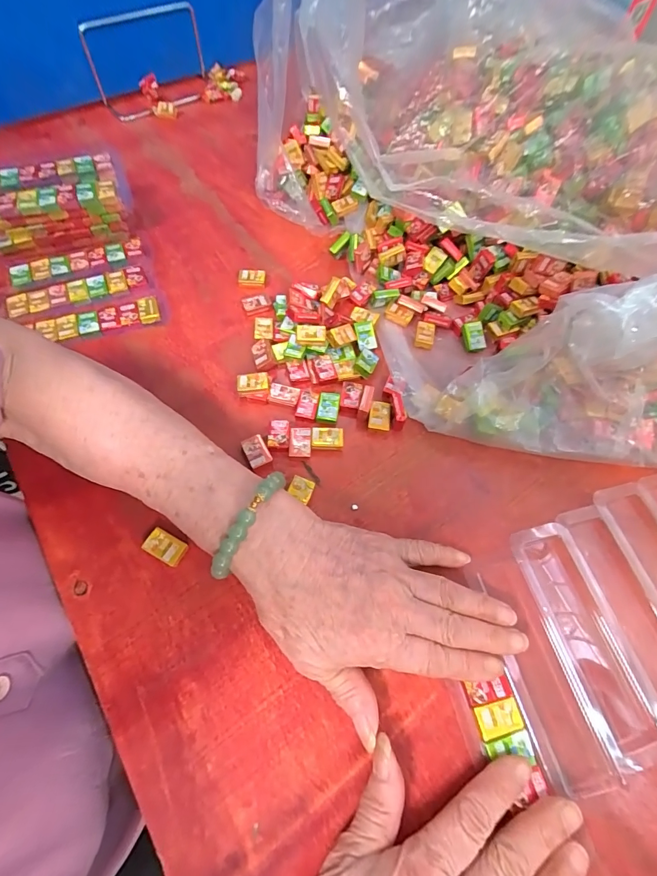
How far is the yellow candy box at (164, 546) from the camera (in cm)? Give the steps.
Endpoints: (147, 536), (182, 557)
Actual span ≈ 2.8 cm
Apparent span = √((182 - 147)² + (557 - 536)²) = 41 px
Focal length ≈ 390 px
Depth = focal length × actual span / apparent span = 390 × 2.8 / 41 = 26.6 cm
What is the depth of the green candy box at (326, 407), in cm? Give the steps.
Endpoints: (327, 392), (328, 423)
Actual span ≈ 2.5 cm
Apparent span = √((328 - 327)² + (423 - 392)²) = 31 px
Depth = focal length × actual span / apparent span = 390 × 2.5 / 31 = 31.5 cm
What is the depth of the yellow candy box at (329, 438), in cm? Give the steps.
Endpoints: (311, 438), (343, 438)
Actual span ≈ 2.5 cm
Apparent span = 343 - 311 = 32 px
Depth = focal length × actual span / apparent span = 390 × 2.5 / 32 = 30.5 cm
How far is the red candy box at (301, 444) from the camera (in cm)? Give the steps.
Endpoints: (300, 427), (300, 458)
Actual span ≈ 2.4 cm
Apparent span = 458 - 427 = 31 px
Depth = focal length × actual span / apparent span = 390 × 2.4 / 31 = 30.2 cm
